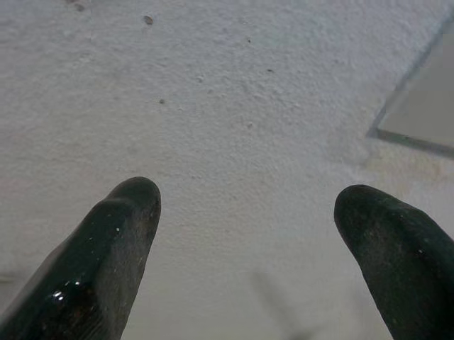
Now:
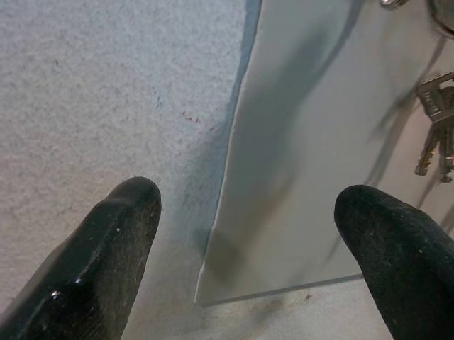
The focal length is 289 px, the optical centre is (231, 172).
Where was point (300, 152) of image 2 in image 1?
out of view
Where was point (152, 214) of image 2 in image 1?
on the gripper
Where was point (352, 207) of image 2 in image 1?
on the gripper
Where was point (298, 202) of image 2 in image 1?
out of view
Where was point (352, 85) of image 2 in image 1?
out of view
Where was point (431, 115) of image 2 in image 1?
out of view
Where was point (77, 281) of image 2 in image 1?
on the gripper
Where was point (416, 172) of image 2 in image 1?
out of view
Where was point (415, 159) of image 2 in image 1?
out of view
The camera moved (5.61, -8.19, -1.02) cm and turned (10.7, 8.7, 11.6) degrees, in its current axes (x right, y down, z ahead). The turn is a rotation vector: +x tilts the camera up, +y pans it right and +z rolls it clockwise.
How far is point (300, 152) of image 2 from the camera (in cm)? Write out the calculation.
In image 1: out of view, so can't triangulate
Estimated depth ≈ 15.2 cm
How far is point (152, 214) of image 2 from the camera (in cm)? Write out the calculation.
In image 1: it moves with the camera, so can't triangulate
Estimated depth ≈ 9.2 cm
